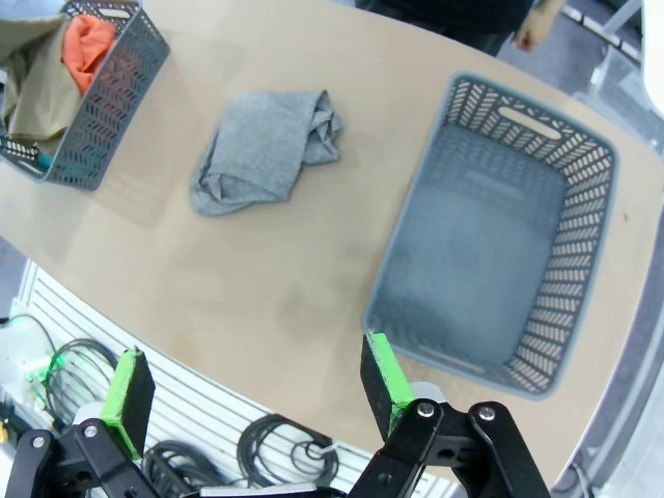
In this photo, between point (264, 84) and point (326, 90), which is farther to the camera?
point (264, 84)

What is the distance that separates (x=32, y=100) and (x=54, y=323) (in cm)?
51.9

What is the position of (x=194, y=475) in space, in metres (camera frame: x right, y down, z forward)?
(-0.258, 0.413, 0.601)

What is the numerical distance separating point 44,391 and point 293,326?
63.1cm

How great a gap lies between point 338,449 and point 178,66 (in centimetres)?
70.0

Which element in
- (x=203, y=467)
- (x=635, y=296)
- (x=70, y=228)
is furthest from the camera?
(x=203, y=467)

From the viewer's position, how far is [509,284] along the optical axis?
453 millimetres

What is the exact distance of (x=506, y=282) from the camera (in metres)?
0.45

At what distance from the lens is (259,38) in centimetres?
51.3

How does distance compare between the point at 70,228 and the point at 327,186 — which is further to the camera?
the point at 70,228

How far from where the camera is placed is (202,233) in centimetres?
50.4

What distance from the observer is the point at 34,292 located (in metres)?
0.69

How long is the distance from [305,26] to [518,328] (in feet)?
1.75

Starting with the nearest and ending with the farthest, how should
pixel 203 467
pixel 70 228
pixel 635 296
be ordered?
1. pixel 635 296
2. pixel 70 228
3. pixel 203 467

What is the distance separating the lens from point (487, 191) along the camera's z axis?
461 millimetres

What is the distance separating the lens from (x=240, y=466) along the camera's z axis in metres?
0.61

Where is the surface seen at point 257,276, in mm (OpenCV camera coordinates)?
(-96, 25, 492)

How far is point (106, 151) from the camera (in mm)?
509

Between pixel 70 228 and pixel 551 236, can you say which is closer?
pixel 551 236

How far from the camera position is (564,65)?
129.0 cm

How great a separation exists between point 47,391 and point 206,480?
411 millimetres

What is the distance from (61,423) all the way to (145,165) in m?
0.57

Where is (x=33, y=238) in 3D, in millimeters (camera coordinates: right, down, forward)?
(-545, -35, 541)
